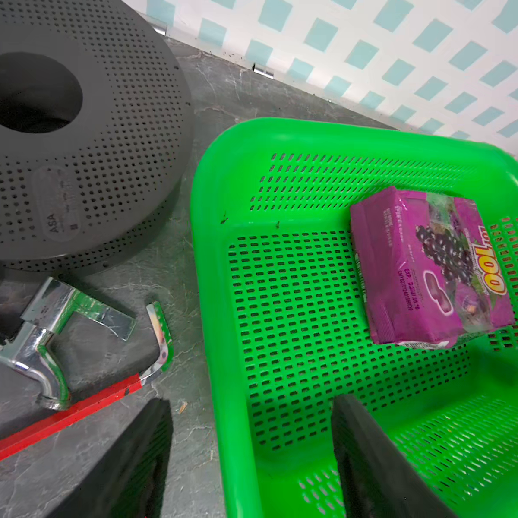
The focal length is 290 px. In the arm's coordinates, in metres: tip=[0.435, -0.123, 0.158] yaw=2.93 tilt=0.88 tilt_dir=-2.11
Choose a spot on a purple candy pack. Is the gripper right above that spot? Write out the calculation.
Purple candy pack: at (437, 299)
Where the gripper would land: (206, 398)
Offset right in the picture ≈ 0.212 m
Offset up in the picture ≈ 0.065 m
Picture right, in the arm's axes = (cos(yaw), sin(yaw)) = (cos(2.93), sin(2.93)) = (-0.978, 0.210)
Picture up, in the arm's axes = (-sin(yaw), cos(yaw)) = (-0.210, -0.978)
Move = offset right × picture right + offset up × picture up = 0.212 × (-0.978, 0.210) + 0.065 × (-0.210, -0.978) = (-0.221, -0.019) m
New position = tip + move = (0.435, -0.123) + (-0.221, -0.019) = (0.214, -0.142) m
Distance to move = √((-0.221)² + (-0.019)²) = 0.222 m
Lined up (within 0.02 m)? 0.222 ≥ 0.02, so no
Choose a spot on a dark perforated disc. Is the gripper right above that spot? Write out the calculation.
Dark perforated disc: at (29, 160)
Where the gripper would land: (206, 398)
Offset right in the picture ≈ -0.105 m
Offset up in the picture ≈ 0.120 m
Picture right, in the arm's axes = (cos(yaw), sin(yaw)) = (cos(2.93), sin(2.93)) = (-0.978, 0.210)
Picture up, in the arm's axes = (-sin(yaw), cos(yaw)) = (-0.210, -0.978)
Move = offset right × picture right + offset up × picture up = -0.105 × (-0.978, 0.210) + 0.120 × (-0.210, -0.978) = (0.077, -0.139) m
New position = tip + move = (0.435, -0.123) + (0.077, -0.139) = (0.512, -0.262) m
Distance to move = √(0.077² + (-0.139)²) = 0.159 m
Lined up (within 0.02 m)? 0.159 ≥ 0.02, so no
